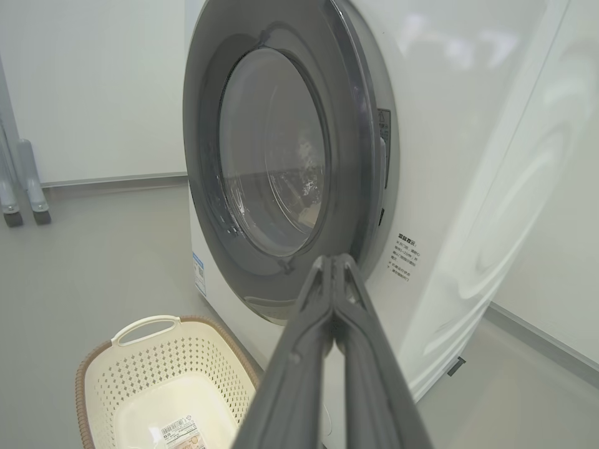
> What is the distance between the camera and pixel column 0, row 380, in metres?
0.609m
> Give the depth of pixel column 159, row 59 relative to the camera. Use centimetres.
119.8cm
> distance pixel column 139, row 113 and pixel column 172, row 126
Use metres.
0.129m
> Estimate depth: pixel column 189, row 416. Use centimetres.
57.7cm
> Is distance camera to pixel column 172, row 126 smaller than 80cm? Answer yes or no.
No
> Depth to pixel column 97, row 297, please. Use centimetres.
83.7cm
